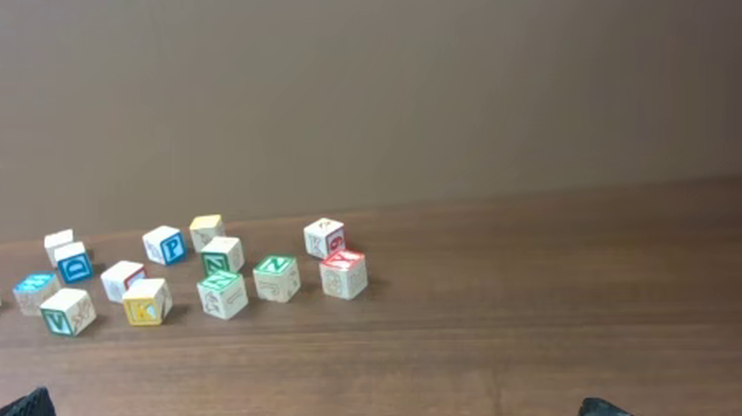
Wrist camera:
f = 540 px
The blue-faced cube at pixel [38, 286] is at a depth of 20 inches.
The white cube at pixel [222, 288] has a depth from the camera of 18 inches.
